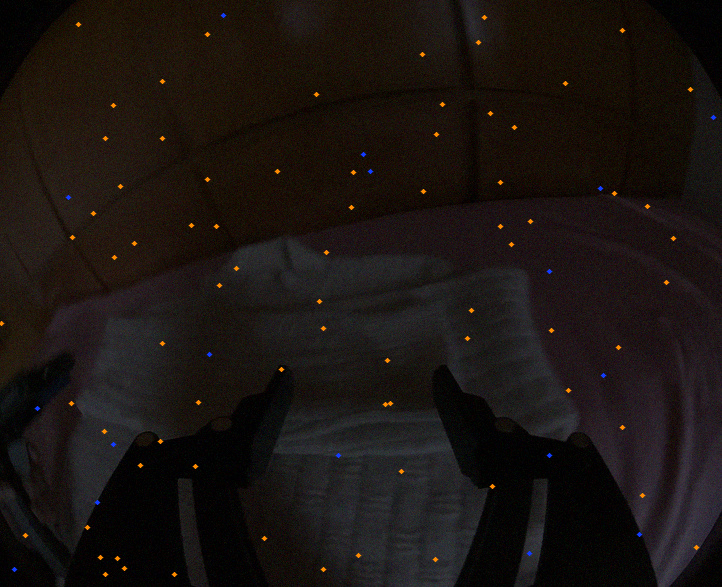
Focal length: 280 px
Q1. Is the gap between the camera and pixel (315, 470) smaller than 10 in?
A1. Yes

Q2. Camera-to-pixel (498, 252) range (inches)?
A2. 11.2

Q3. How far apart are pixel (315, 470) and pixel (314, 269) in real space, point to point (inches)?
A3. 7.8

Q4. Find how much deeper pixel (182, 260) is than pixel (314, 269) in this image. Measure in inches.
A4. 6.1

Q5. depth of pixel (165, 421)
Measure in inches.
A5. 6.7

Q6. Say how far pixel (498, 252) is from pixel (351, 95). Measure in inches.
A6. 10.7

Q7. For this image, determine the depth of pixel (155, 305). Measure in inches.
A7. 13.0

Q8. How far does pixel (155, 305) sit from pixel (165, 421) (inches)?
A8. 9.2

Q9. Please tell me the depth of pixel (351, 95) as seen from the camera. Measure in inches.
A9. 11.5

